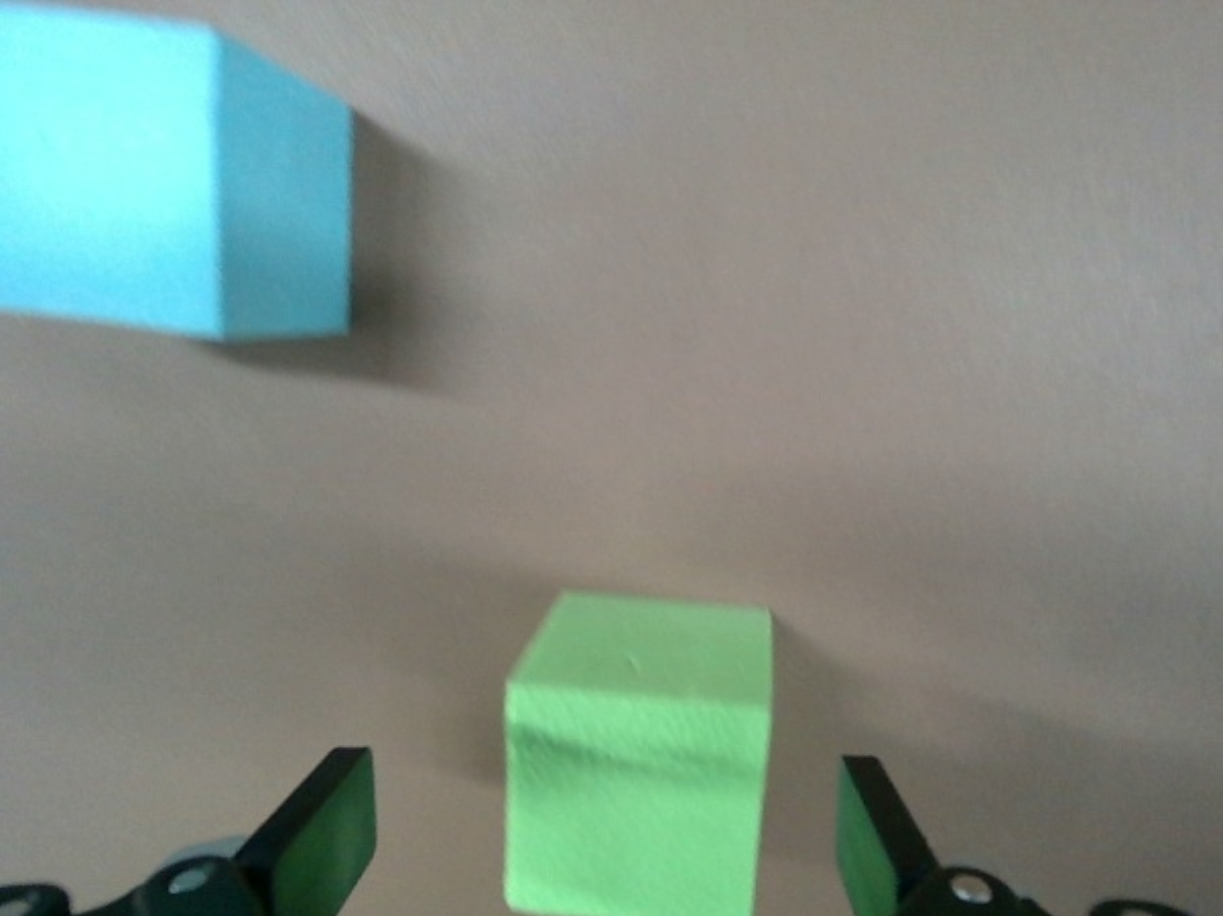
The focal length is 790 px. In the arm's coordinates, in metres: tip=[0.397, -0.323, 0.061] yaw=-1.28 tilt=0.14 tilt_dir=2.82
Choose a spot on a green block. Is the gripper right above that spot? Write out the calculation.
Green block: pixel (638, 782)
Where the gripper would land: (613, 767)
Gap right in the picture ≈ 0.006 m
Gap up in the picture ≈ -0.003 m
Picture right, in the arm's axes = (cos(yaw), sin(yaw)) = (cos(-1.28), sin(-1.28)) = (0.287, -0.958)
Picture up, in the arm's axes = (-sin(yaw), cos(yaw)) = (0.958, 0.287)
Move = gap right × picture right + gap up × picture up = 0.006 × (0.287, -0.958) + (-0.003) × (0.958, 0.287) = (-0.001, -0.007) m
New position = tip + move = (0.397, -0.323) + (-0.001, -0.007) = (0.396, -0.330) m
Length of the move = √((-0.001)² + (-0.007)²) = 0.007 m
Lined up (within 0.02 m)? 0.007 < 0.02, so yes
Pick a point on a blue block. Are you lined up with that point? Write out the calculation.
Blue block: pixel (175, 183)
Where the gripper would land: (613, 767)
Gap right in the picture ≈ -0.084 m
Gap up in the picture ≈ 0.125 m
Picture right, in the arm's axes = (cos(yaw), sin(yaw)) = (cos(-1.28), sin(-1.28)) = (0.287, -0.958)
Picture up, in the arm's axes = (-sin(yaw), cos(yaw)) = (0.958, 0.287)
Move = gap right × picture right + gap up × picture up = -0.084 × (0.287, -0.958) + 0.125 × (0.958, 0.287) = (0.096, 0.116) m
New position = tip + move = (0.397, -0.323) + (0.096, 0.116) = (0.493, -0.207) m
Length of the move = √(0.096² + 0.116²) = 0.151 m
Lined up (within 0.02 m)? 0.151 ≥ 0.02, so no
